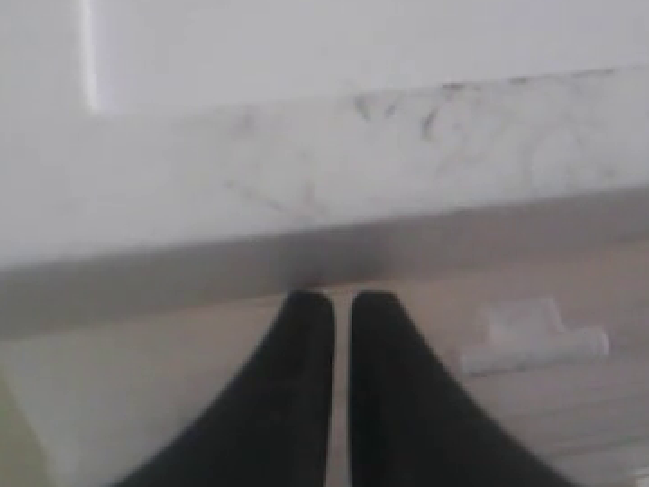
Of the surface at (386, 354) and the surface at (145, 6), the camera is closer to the surface at (386, 354).
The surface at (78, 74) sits 0.112 m from the camera.
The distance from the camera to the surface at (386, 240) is 0.114 m.
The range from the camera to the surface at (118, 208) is 0.106 m.
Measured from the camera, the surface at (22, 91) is 0.110 m away.
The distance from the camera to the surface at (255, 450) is 0.078 m.
